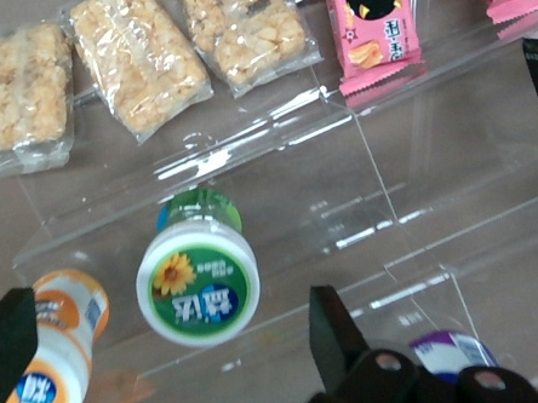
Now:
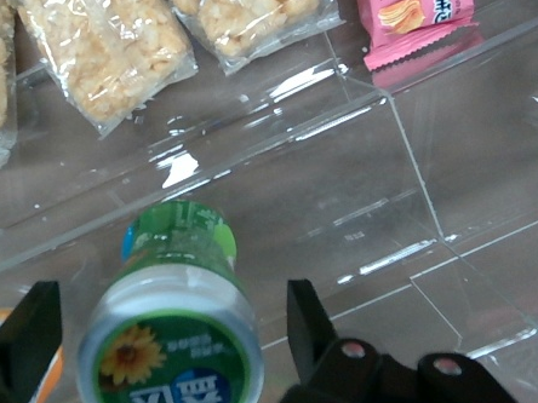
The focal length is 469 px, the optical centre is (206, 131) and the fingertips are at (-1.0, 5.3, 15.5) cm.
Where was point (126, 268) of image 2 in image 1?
[167, 224]
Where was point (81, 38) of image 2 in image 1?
[125, 68]
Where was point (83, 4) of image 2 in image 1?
[127, 43]
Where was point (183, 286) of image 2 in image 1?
[207, 231]
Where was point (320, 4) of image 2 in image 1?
[305, 46]
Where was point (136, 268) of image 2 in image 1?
[173, 223]
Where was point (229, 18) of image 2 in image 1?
[237, 56]
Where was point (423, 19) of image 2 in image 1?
[381, 58]
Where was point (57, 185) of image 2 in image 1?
[101, 183]
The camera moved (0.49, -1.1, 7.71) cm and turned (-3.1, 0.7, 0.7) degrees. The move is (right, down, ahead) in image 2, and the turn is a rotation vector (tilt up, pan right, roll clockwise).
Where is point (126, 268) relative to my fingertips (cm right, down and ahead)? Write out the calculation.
Same point in image 1: (167, 224)
Lens distortion: small
Without the rotation = (167, 224) rotated by (3.1, -0.7, -0.7) degrees = (163, 198)
Shift in y = 198 - 268 = -70 px
Pixels from centre = 198 - 131 = 67 px
Depth = (focal length * move down - pixels from centre * move ahead) / shift = (469 * (-1.1) - 67 * 7.71) / (-70) = (-515.9 - 516.57) / (-70) = -1032.47 / (-70) = 14.7 cm
Right of the camera = (x - centre x) * depth / focal length = (126 - 206) * 14.7 / 469 = -2.5 cm
Down from the camera = (y - centre y) * depth / focal length = (268 - 131) * 14.7 / 469 = 4.3 cm
Offset = (right, down, depth) - fingertips = (-2.5, 4.3, 14.7) - (-1.0, 5.3, 15.5) = (-1.5, -1.0, -0.8) cm
Would closing now pinch that exact spot? maybe
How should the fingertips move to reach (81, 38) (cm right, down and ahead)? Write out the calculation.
Same point in image 1: (125, 68)
Lens distortion: small
Without the rotation = (125, 68) rotated by (3.1, -0.7, -0.7) degrees = (117, 43)
Shift in x = 117 - 81 = 36 px
Pixels from centre = 117 - 206 = -89 px
Depth = (focal length * move right - pixels from centre * move ahead) / shift = (469 * 0.49 - (-89) * 7.71) / 36 = (229.81 - (-686.19)) / 36 = 916 / 36 = 25.4 cm
Right of the camera = (x - centre x) * depth / focal length = (81 - 206) * 25.4 / 469 = -6.8 cm
Down from the camera = (y - centre y) * depth / focal length = (38 - 131) * 25.4 / 469 = -5.0 cm
Offset = (right, down, depth) - fingertips = (-6.8, -5.0, 25.4) - (-1.0, 5.3, 15.5) = (-5.8, -10.3, 9.9) cm
Would closing now pinch that exact spot? no
